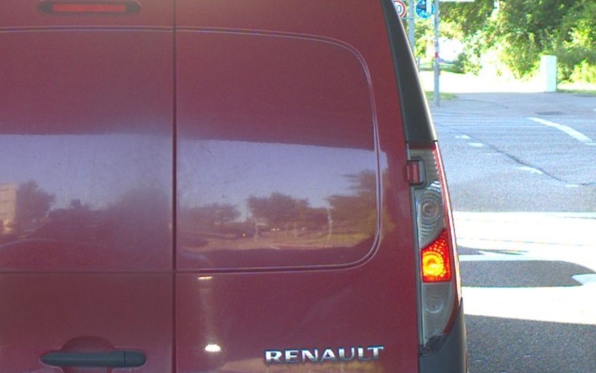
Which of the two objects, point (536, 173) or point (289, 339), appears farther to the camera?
point (536, 173)

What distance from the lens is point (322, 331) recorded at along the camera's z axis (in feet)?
16.8

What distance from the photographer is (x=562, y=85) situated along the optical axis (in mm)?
72047

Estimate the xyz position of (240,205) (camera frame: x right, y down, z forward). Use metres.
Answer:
(-0.13, 0.04, 5.09)

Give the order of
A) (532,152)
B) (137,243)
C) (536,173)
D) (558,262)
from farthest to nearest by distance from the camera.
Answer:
(532,152)
(536,173)
(558,262)
(137,243)

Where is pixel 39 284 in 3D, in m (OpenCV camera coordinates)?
(-0.58, 0.22, 5.07)

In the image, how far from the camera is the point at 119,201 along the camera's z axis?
504 cm

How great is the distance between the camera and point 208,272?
5066mm

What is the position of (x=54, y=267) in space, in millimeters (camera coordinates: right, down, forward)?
(-549, 182, 5078)

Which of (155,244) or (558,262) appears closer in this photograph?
(155,244)

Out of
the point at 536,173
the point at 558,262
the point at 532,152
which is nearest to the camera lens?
the point at 558,262

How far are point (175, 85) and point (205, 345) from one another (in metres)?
0.58

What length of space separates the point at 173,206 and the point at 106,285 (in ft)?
0.76

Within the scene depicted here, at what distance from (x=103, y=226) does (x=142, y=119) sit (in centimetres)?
26

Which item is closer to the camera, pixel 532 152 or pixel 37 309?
pixel 37 309

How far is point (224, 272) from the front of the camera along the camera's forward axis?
16.7ft

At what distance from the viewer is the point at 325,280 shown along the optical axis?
5099 millimetres

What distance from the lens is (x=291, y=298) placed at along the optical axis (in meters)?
5.11

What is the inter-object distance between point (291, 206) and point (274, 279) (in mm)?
170

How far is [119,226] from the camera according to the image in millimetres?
5049

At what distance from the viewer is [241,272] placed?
16.7 ft

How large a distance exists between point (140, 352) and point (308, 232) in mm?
465

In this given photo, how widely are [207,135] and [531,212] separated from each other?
1815 centimetres
